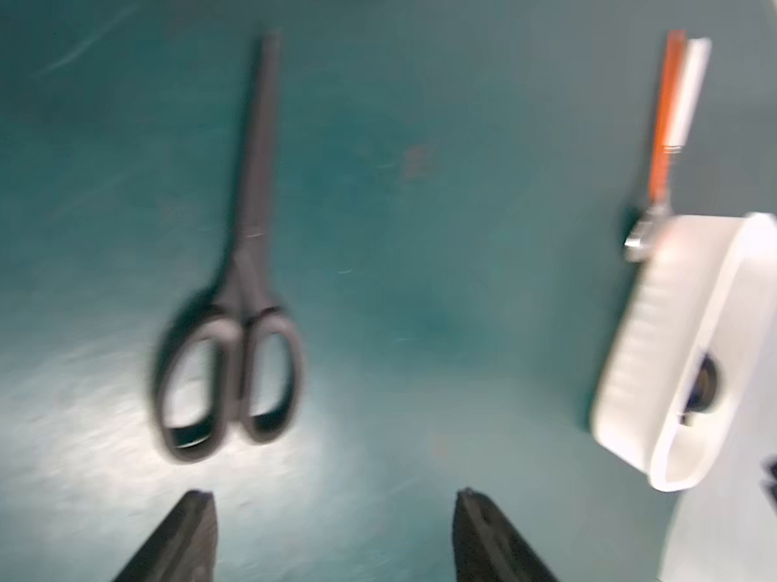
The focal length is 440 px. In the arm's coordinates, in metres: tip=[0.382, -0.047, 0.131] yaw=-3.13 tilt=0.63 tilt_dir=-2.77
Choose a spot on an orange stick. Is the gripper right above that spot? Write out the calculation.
Orange stick: pixel (675, 47)
Where the gripper would land: (190, 342)
Offset right in the picture ~ 0.397 m
Offset up in the picture ~ 0.147 m
Picture right, in the arm's axes = (cos(yaw), sin(yaw)) = (cos(-3.13), sin(-3.13)) = (-1.000, -0.012)
Picture up, in the arm's axes = (-sin(yaw), cos(yaw)) = (0.012, -1.000)
Move = offset right * picture right + offset up * picture up = 0.397 * (-1.000, -0.012) + 0.147 * (0.012, -1.000) = (-0.395, -0.152) m
Goal = tip + move = (0.382, -0.047) + (-0.395, -0.152) = (-0.013, -0.199) m
Length of the move = sqrt((-0.395)**2 + (-0.152)**2) = 0.423 m
Lined up (within 0.02 m)? 0.423 >= 0.02, so no
